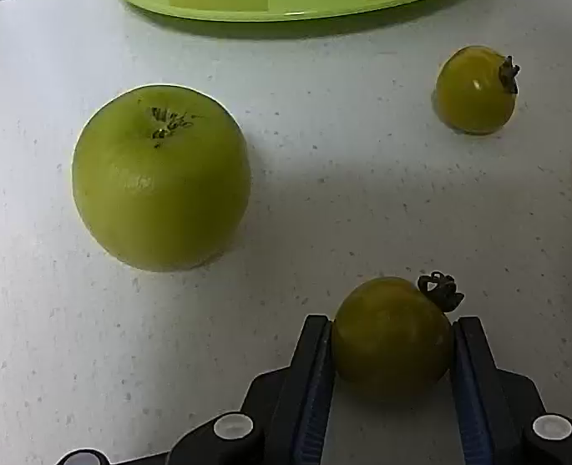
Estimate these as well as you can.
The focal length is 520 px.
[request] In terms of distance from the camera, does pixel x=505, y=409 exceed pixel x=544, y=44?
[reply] no
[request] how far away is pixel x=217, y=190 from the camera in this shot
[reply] 12.4 centimeters, roughly.
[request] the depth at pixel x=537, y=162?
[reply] The camera is 15.6 centimeters from pixel x=537, y=162.
